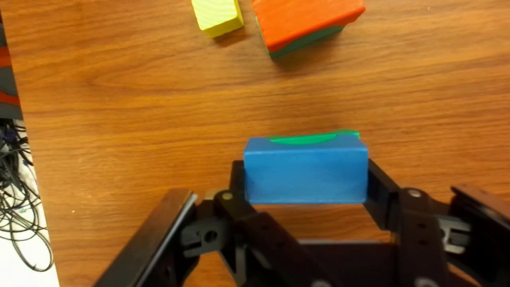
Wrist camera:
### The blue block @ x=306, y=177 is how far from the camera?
150 mm

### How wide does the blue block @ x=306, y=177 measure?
39 mm

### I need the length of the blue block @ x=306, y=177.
62 mm

